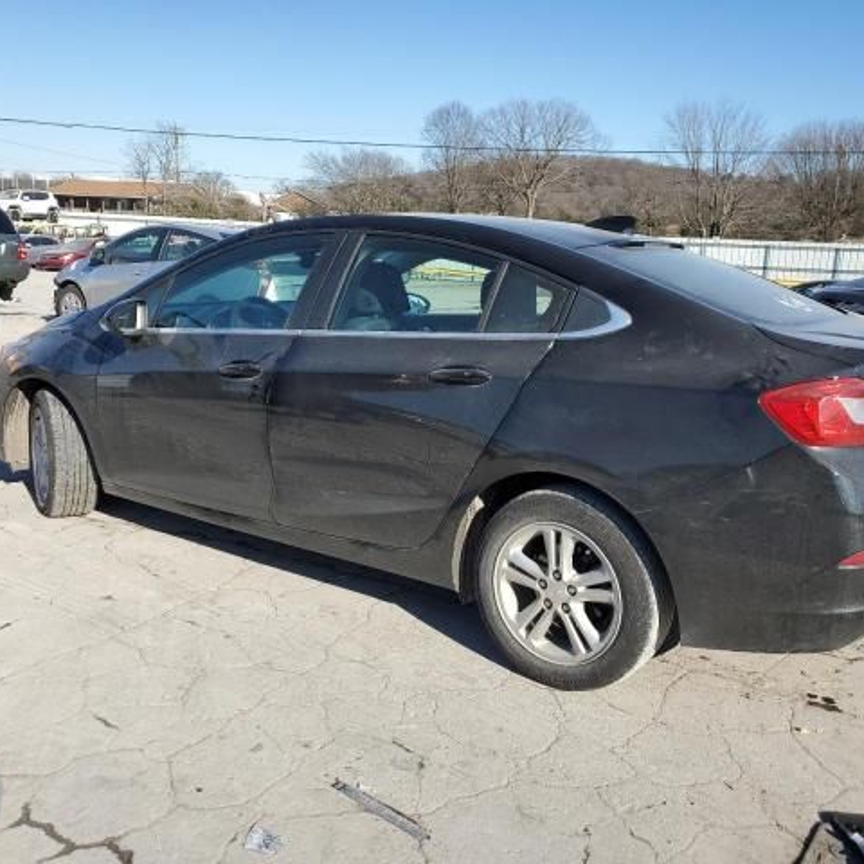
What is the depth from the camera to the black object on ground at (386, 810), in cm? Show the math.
Edge pixels: (331, 782), (430, 837)
True size parallel to the image plane ≈ 30.7 cm
Size in pixels = √((430 - 331)² + (837 - 782)²) = 113 px
Focal length ≈ 910 px
Depth = focal length · true size / size in pixels = 910 · 30.7 / 113 = 247.2 cm
